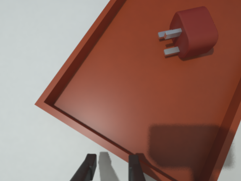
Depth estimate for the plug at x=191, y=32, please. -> 15.4 cm.
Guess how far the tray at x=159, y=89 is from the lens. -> 17.7 cm.
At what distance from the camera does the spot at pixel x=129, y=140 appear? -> 16.4 cm.
